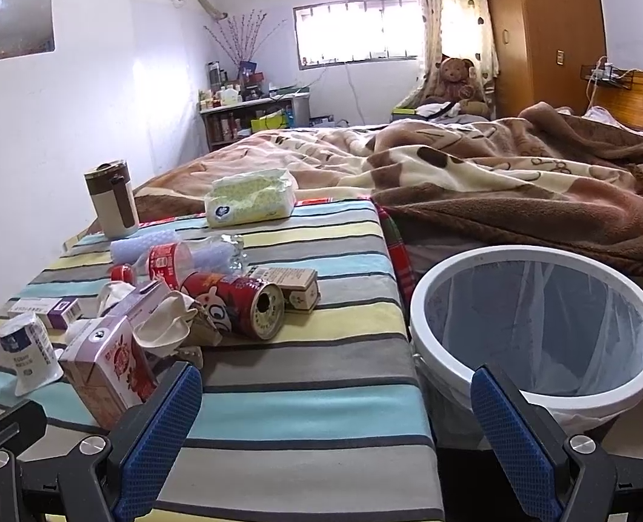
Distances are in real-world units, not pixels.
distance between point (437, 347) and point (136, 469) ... 8.8 inches.
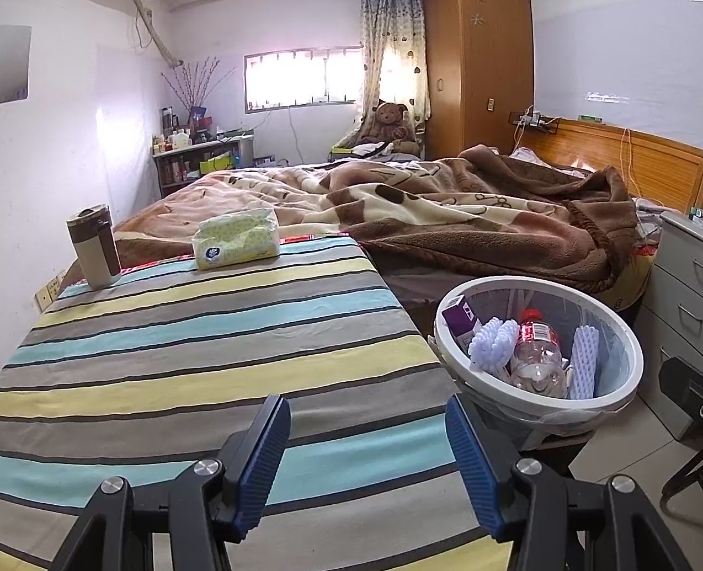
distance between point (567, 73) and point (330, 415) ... 85.8 inches.
